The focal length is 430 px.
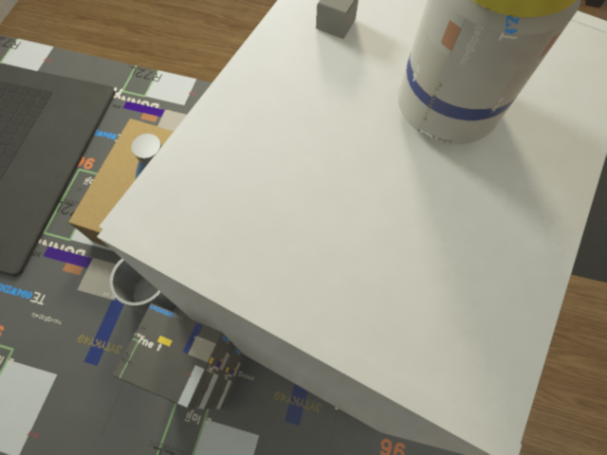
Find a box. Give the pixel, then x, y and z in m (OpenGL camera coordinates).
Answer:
(180,360), at (-0.106, -0.116, -0.371)

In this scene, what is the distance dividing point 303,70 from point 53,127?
55.2cm

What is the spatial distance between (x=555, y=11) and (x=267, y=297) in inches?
7.37

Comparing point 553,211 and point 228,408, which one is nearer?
point 553,211

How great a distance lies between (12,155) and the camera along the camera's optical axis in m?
0.654

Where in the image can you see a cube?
(336, 16)

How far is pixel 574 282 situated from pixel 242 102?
1.503 metres

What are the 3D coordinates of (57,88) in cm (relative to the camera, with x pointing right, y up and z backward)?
(-40.6, 22.9, -70.7)

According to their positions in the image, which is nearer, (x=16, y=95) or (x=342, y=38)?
(x=342, y=38)

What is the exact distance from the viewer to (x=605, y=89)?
0.953ft

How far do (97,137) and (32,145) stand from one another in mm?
93

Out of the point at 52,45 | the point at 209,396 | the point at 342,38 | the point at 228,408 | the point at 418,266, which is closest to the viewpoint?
the point at 418,266

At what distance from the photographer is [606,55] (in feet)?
0.992

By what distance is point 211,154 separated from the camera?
0.873ft

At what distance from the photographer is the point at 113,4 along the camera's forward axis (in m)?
1.897

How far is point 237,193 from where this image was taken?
255 mm

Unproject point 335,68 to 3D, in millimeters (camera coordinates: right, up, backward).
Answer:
(22, 109, -294)

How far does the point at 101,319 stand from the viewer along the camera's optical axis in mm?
571

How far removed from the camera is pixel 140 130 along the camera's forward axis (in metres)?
0.606
